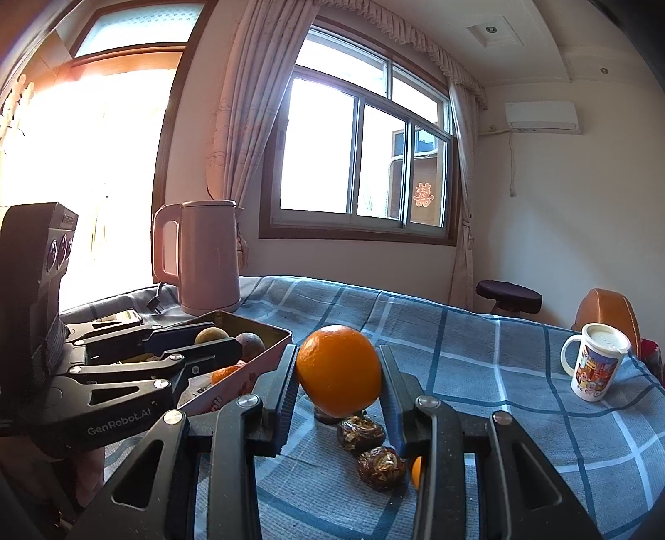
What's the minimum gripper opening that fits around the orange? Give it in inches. around 1.3 inches
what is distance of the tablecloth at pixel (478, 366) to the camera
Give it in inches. around 13.3 inches
